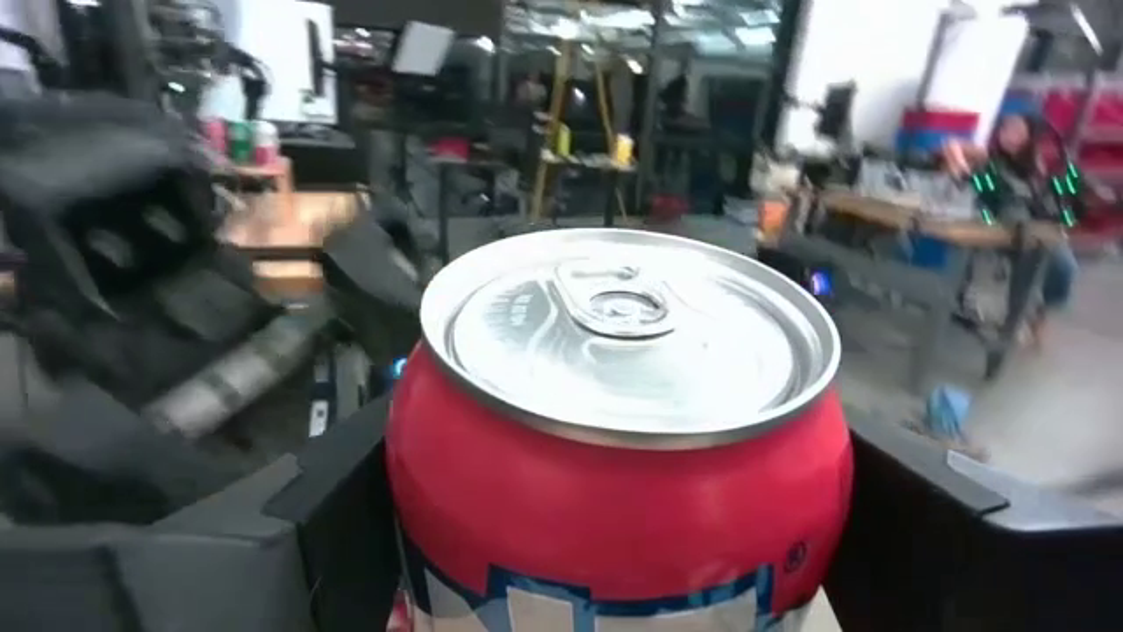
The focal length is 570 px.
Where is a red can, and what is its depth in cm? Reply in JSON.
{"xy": [618, 438], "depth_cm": 6.0}
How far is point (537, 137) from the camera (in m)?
3.88
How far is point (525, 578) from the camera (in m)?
0.06
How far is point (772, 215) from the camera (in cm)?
428.0
